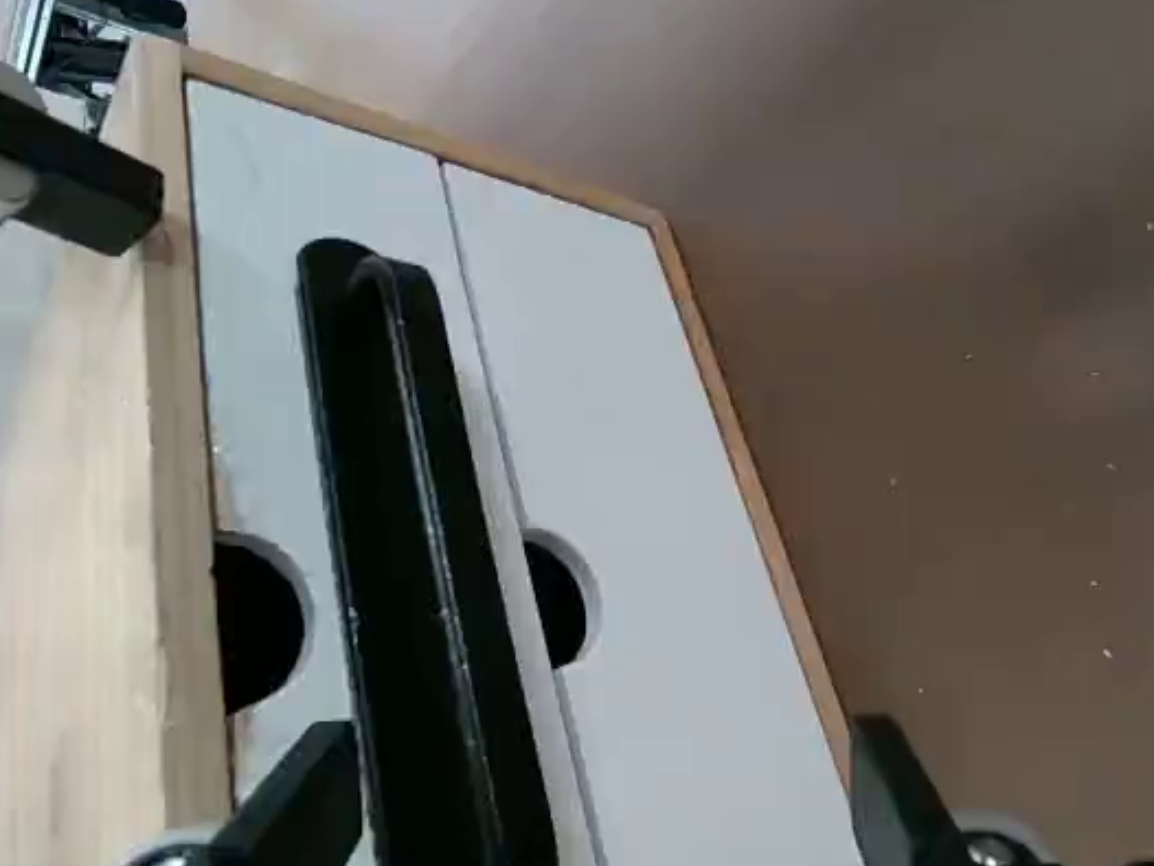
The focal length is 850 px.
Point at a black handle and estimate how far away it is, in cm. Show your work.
Position in the image: (415, 621)
Opposite edges: (340, 609), (499, 580)
Size in pixels = √((499 - 340)² + (609 - 580)²) = 162 px
Real size ≈ 3.8 cm
Distance = focal length × real size / size in pixels = 850 × 3.8 / 162 = 19.9 cm
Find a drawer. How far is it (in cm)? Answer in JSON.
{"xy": [591, 599], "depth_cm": 24.9}
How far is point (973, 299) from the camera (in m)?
0.27
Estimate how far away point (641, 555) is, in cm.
26.9
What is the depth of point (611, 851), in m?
0.21
